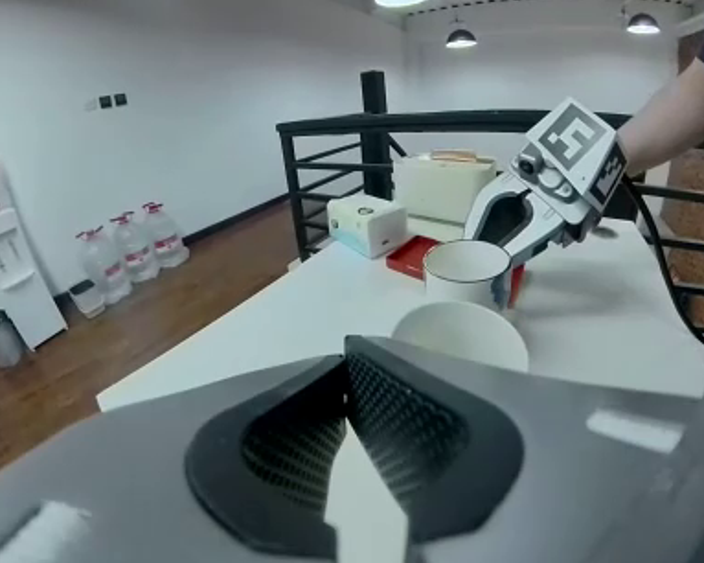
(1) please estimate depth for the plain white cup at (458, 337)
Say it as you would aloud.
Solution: Twenty-two centimetres.
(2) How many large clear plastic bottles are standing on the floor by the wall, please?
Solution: Three bottles
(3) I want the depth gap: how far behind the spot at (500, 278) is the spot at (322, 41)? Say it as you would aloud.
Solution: Two hundred twenty-nine centimetres.
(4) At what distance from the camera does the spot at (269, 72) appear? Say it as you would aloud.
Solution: Two hundred twenty-one centimetres.
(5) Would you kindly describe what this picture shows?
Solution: A gripper's-eye view of a white table holding a mug, a white bowl-like dish and some boxes, with another hand-held gripper reaching in from the right in a room with white walls and a wooden floor.
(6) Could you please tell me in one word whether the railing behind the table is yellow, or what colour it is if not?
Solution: Black
